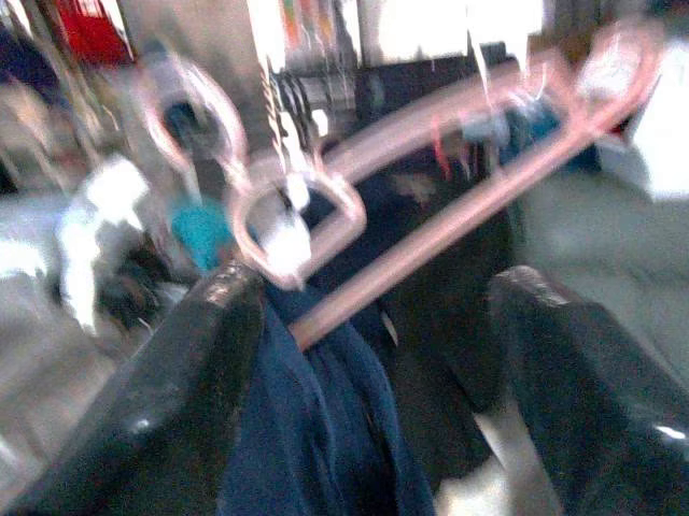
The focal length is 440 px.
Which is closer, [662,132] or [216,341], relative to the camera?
[216,341]

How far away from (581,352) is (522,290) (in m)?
0.022

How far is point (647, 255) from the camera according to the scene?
871 mm

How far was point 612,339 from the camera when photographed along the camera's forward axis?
0.066 meters

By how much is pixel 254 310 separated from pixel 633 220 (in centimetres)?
99.3

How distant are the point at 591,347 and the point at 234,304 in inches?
2.33

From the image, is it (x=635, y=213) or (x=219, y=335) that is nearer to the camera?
(x=219, y=335)

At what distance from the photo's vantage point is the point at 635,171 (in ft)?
2.992

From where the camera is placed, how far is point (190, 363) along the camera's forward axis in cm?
6.2

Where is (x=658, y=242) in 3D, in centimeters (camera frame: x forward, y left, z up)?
(86.3, -62.9, 2.0)

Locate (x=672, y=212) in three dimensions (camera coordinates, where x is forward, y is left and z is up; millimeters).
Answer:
(869, -661, 81)

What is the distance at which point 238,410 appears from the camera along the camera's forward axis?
81 mm

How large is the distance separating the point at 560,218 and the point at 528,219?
0.216 ft

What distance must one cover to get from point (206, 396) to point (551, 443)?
0.058 m

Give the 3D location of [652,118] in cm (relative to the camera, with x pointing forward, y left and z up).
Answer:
(83.8, -60.0, 26.1)

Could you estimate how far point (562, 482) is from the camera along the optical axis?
7.2cm

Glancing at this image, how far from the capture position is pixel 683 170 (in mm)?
870

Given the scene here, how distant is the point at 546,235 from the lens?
2.934 ft

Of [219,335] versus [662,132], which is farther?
[662,132]

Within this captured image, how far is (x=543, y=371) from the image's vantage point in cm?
7.6
